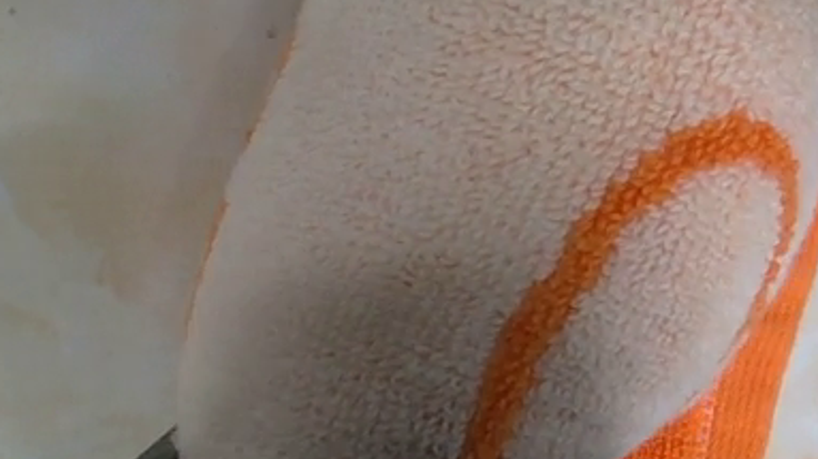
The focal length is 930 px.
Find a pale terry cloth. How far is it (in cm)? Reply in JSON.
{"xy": [539, 154], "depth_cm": 9.4}
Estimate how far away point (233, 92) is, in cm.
14.5
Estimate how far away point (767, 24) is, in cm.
9.6
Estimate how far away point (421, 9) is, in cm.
9.8
